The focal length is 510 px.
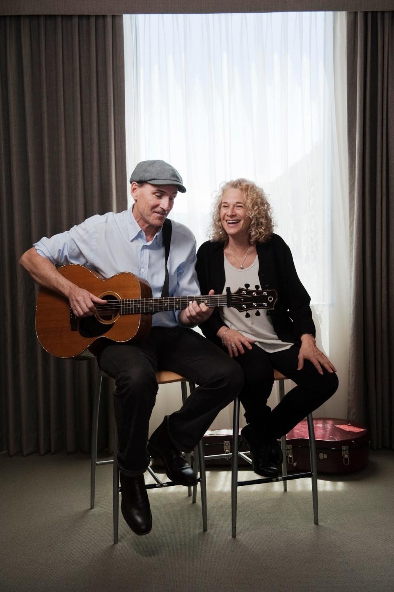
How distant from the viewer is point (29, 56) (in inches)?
118

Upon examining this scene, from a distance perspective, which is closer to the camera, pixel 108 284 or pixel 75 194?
pixel 108 284

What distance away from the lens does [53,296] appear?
7.14ft

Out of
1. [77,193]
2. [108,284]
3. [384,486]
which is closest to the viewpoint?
[108,284]

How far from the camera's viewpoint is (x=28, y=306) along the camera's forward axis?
3061 millimetres

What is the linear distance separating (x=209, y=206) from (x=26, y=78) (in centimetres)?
131

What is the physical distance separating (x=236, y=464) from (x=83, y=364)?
4.35ft

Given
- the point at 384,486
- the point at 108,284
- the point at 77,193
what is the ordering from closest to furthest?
the point at 108,284 < the point at 384,486 < the point at 77,193

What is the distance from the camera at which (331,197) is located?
3.15 m

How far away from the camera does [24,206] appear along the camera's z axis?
305 cm

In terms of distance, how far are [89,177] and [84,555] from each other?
202 cm

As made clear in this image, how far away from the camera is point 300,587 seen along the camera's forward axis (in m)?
1.69

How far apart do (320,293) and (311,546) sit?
161cm

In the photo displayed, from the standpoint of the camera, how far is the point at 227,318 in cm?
234

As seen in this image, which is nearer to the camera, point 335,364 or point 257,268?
point 257,268

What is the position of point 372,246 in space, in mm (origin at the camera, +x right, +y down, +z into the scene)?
(1061, -300, 3090)

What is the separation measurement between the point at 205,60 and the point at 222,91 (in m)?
0.21

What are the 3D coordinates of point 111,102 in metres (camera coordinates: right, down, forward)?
(-0.50, -1.13, 2.98)

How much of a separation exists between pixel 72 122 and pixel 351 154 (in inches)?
66.1

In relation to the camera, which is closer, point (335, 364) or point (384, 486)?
point (384, 486)

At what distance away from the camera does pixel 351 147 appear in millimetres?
3062

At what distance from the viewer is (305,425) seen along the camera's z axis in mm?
2902

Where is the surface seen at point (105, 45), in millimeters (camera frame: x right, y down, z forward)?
(-534, -1463, 2984)
